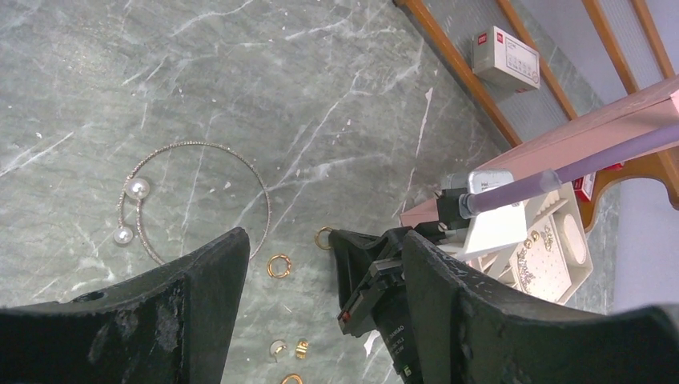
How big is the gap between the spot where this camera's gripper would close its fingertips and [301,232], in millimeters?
177

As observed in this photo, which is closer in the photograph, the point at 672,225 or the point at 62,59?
the point at 62,59

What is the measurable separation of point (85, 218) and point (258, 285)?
0.136 meters

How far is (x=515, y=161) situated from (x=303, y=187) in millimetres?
182

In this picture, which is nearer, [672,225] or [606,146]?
[606,146]

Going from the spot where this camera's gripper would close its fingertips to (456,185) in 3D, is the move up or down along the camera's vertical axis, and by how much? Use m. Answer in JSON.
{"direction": "up", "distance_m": 0.022}

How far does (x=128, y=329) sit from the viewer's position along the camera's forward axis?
2.53 inches

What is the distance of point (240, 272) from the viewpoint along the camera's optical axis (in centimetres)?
13.7

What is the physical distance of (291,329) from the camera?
1.014 feet

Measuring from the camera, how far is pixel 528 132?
0.556 meters

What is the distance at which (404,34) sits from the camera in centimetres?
42.2

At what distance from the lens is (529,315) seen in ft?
0.200

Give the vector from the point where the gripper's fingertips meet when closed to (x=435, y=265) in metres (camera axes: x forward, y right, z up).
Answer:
(-0.048, 0.035, -0.003)

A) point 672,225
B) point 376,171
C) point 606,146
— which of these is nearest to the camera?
point 606,146

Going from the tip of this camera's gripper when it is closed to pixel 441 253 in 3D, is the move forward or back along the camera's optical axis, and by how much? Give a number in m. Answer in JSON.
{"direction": "back", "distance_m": 0.037}

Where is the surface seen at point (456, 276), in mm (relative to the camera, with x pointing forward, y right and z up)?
(92, 31, -22)

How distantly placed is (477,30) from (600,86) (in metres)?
0.397

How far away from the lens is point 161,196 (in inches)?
10.28

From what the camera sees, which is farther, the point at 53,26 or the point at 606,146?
the point at 53,26

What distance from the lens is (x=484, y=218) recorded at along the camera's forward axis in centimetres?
18.5

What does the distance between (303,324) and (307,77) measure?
0.236 meters

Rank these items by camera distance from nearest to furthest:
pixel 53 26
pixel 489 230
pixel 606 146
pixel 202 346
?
1. pixel 202 346
2. pixel 489 230
3. pixel 606 146
4. pixel 53 26

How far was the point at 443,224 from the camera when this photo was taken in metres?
0.198

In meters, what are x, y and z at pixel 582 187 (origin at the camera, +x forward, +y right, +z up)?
(0.583, 0.416, 0.011)

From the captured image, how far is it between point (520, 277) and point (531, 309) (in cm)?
35.6

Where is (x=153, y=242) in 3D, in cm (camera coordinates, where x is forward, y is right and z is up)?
(25.6, -13.8, -3.6)

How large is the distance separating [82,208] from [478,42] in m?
0.470
